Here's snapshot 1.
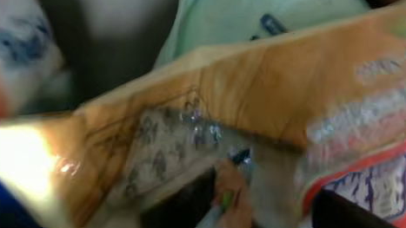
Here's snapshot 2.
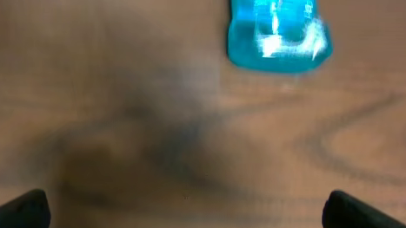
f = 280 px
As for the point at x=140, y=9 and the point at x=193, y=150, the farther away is the point at x=140, y=9.
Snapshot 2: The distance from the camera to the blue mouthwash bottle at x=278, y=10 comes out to 21.0 centimetres.
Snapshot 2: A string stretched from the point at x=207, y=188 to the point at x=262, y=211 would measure 4.0 centimetres.
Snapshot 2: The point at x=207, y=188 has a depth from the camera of 18.9 centimetres.
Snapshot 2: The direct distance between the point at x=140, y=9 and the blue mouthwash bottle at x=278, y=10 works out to 10.8 centimetres.
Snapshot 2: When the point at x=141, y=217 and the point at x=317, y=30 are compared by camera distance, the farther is the point at x=317, y=30.
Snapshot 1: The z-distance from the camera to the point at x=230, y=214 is 7.8 centimetres.
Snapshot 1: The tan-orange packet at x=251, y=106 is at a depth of 7.9 centimetres.
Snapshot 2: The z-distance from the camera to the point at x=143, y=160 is 18.6 centimetres.
